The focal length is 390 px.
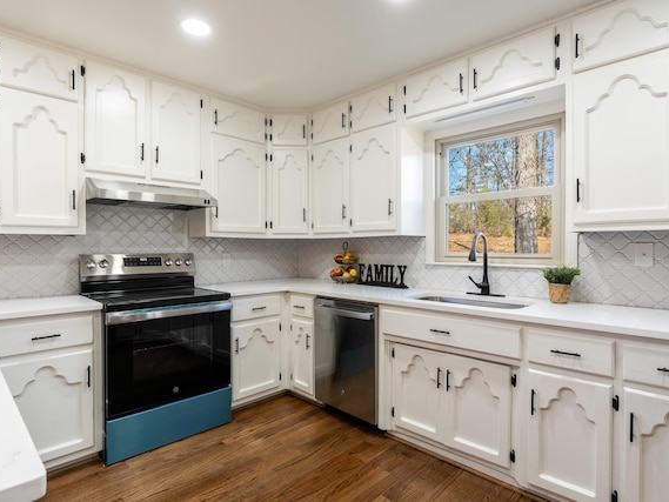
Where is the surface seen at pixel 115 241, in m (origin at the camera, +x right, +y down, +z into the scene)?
(-1.53, -0.07, 2.83)

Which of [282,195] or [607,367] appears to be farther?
[282,195]

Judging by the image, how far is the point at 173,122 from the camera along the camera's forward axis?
285 centimetres

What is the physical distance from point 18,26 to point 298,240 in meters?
2.53

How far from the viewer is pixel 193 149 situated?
116 inches

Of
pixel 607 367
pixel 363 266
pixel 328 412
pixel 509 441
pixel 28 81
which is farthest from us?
pixel 363 266

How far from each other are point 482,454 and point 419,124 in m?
2.06

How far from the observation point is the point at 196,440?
8.20 feet

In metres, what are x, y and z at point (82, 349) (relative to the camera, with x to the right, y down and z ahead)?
(-1.38, 0.54, 2.22)

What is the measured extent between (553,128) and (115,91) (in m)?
2.78

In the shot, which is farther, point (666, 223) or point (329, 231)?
point (329, 231)

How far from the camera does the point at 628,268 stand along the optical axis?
6.63 feet

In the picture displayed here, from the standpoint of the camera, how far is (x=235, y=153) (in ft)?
10.5

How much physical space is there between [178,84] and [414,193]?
1.88m

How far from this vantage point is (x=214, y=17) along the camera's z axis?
2076 millimetres

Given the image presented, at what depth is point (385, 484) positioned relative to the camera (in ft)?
6.55

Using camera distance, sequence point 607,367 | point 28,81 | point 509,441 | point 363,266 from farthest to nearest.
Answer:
point 363,266
point 28,81
point 509,441
point 607,367

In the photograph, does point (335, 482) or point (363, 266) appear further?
point (363, 266)

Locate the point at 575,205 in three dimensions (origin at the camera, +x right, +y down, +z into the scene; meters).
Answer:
(1.24, -0.23, 1.97)

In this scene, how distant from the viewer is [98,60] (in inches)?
99.1

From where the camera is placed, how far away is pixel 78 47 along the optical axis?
7.92ft

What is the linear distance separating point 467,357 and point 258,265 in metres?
2.20

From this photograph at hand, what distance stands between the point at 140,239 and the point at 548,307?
2.74 metres
